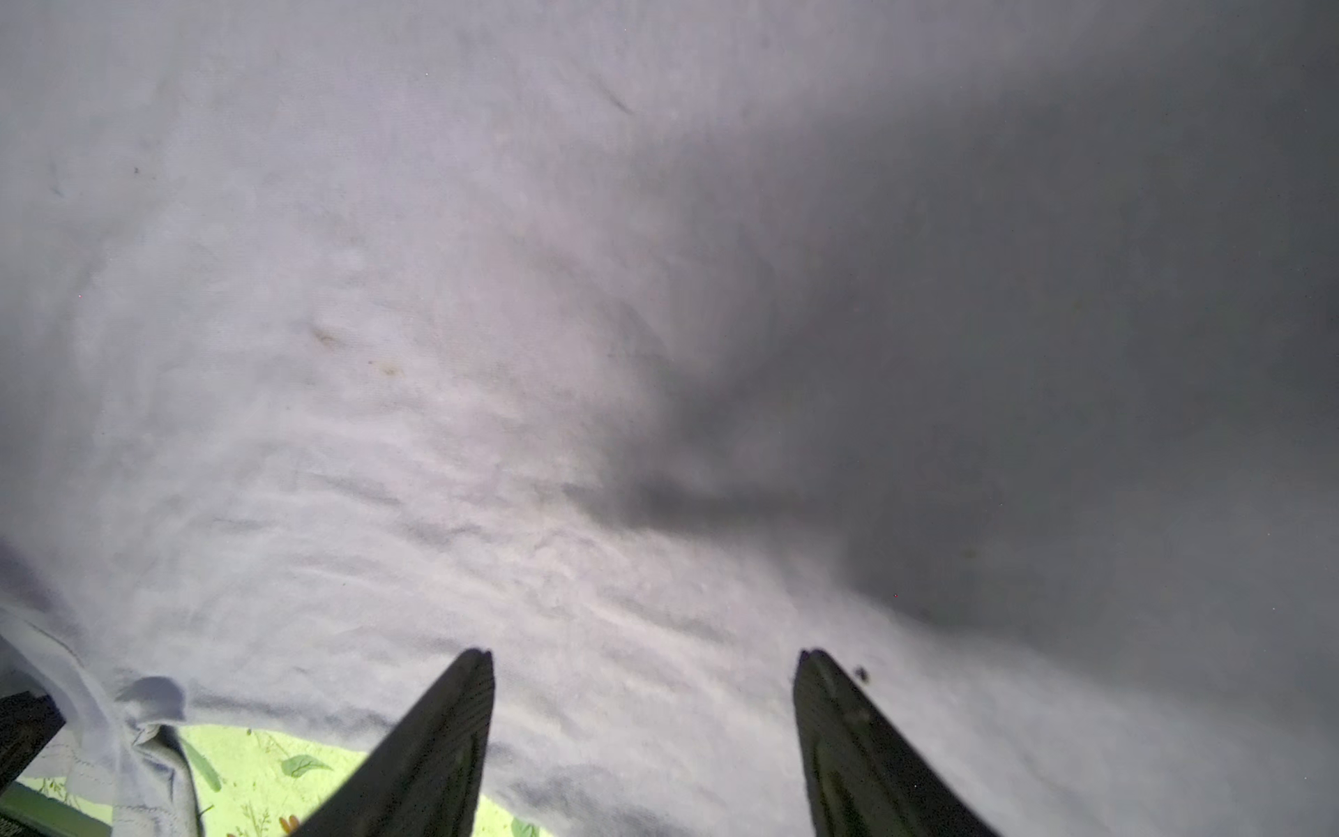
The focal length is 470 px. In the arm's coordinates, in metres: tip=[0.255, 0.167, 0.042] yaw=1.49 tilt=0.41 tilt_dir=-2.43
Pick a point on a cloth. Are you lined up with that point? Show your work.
Cloth: at (644, 347)
Going straight down, the gripper lands at: (678, 583)
Gap right in the picture: about -0.008 m
Gap up in the picture: about 0.060 m
Picture right, in the arm's axes = (cos(yaw), sin(yaw)) = (cos(1.49), sin(1.49)) = (0.081, 0.997)
Picture up, in the arm's axes = (-sin(yaw), cos(yaw)) = (-0.997, 0.081)
Move = gap right * picture right + gap up * picture up = -0.008 * (0.081, 0.997) + 0.060 * (-0.997, 0.081) = (-0.060, -0.003) m
Goal = tip + move = (0.255, 0.167) + (-0.060, -0.003) = (0.195, 0.164) m
Length of the move = sqrt((-0.060)^2 + (-0.003)^2) = 0.060 m
Lined up (within 0.02 m)? 0.060 >= 0.02, so no
